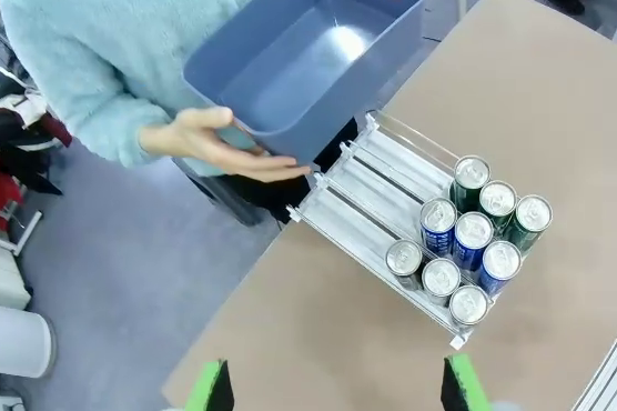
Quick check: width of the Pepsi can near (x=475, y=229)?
About 4.3 centimeters
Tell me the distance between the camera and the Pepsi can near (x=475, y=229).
About 50.9 centimeters
